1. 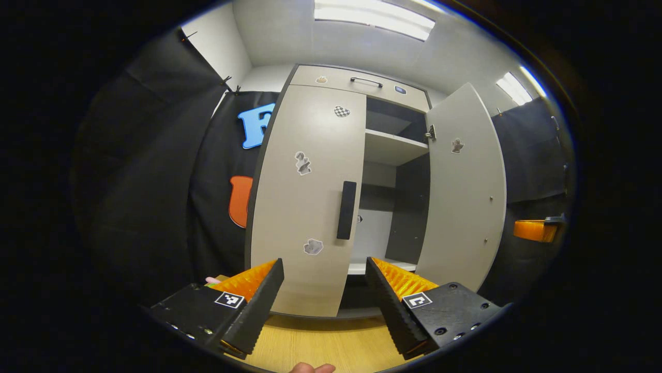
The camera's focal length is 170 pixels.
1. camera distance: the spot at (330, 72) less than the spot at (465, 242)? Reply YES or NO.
NO
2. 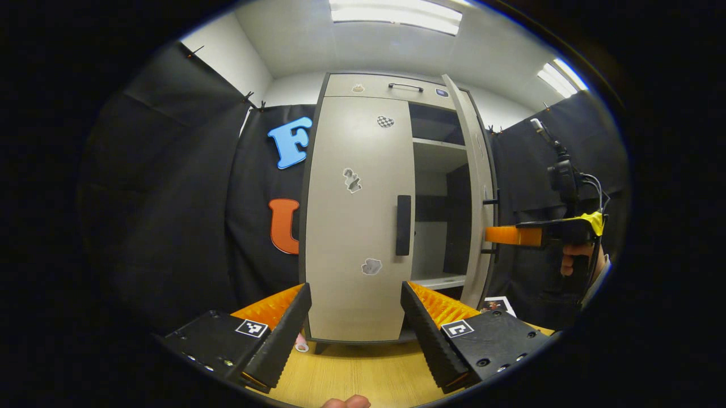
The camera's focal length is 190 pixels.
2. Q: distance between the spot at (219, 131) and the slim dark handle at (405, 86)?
About 0.807 metres
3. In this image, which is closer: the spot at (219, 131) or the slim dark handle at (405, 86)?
The slim dark handle at (405, 86)
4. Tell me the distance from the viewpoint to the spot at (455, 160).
About 0.522 metres
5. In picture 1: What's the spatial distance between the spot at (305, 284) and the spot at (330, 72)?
About 0.707 metres
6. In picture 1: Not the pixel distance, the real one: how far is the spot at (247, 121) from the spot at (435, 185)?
About 0.965 metres
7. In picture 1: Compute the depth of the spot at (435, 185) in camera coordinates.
About 0.399 metres
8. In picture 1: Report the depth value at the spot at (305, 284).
About 0.335 metres
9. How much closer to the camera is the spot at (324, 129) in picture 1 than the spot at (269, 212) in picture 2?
0.383 metres
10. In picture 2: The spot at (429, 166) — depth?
About 0.620 metres
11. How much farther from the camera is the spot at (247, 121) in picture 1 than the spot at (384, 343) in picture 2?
0.445 metres
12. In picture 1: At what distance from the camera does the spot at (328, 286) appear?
About 0.340 metres
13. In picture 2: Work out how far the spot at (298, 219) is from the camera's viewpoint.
About 0.793 metres
